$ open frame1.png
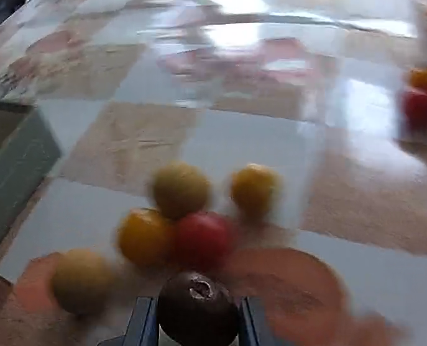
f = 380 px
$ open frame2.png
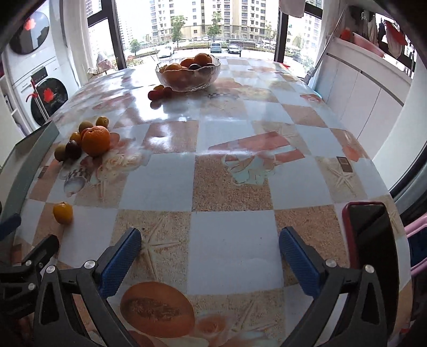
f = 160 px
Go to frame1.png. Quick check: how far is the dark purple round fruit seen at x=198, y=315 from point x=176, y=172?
approx. 63 millimeters
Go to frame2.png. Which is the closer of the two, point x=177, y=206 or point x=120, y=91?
point x=177, y=206
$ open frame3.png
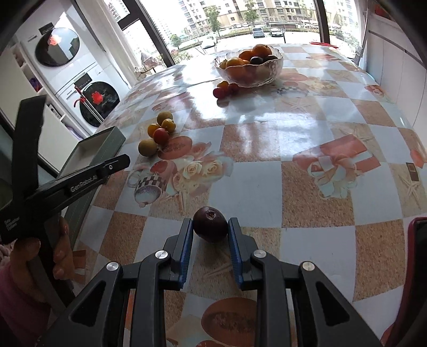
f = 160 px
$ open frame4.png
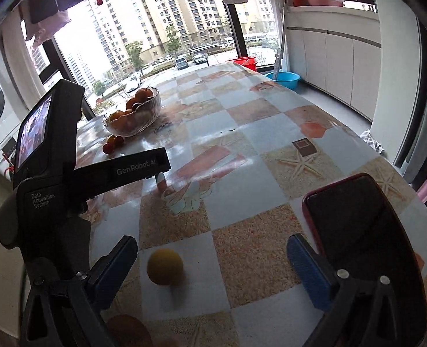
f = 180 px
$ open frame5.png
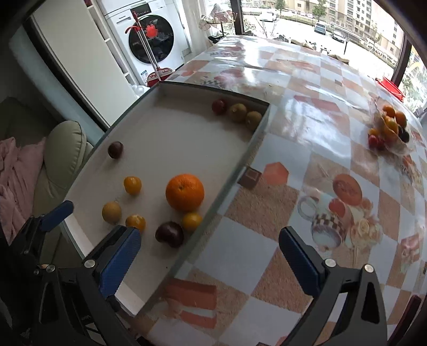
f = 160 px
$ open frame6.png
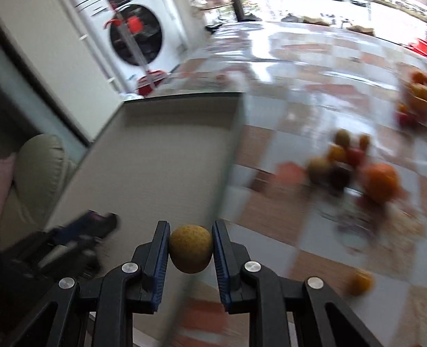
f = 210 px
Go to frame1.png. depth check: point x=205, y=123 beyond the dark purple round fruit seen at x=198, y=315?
yep
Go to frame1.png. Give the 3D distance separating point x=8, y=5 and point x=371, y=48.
approx. 1527 millimeters
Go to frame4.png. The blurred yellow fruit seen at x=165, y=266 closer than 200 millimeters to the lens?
yep
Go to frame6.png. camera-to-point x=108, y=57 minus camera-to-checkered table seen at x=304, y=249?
approx. 910 millimeters
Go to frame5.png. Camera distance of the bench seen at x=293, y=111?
approx. 218 millimeters
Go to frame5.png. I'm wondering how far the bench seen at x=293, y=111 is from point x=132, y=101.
approx. 973 millimeters
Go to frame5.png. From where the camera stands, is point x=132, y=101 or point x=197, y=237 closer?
point x=197, y=237
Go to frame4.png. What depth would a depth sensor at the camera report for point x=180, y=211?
approx. 156 millimeters
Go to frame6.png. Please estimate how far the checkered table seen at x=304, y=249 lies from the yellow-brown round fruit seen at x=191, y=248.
approx. 112 millimeters
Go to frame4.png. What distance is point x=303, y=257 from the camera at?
approx. 81 millimeters
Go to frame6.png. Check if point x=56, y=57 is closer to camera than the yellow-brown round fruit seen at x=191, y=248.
nope
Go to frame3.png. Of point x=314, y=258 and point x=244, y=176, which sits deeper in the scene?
point x=244, y=176
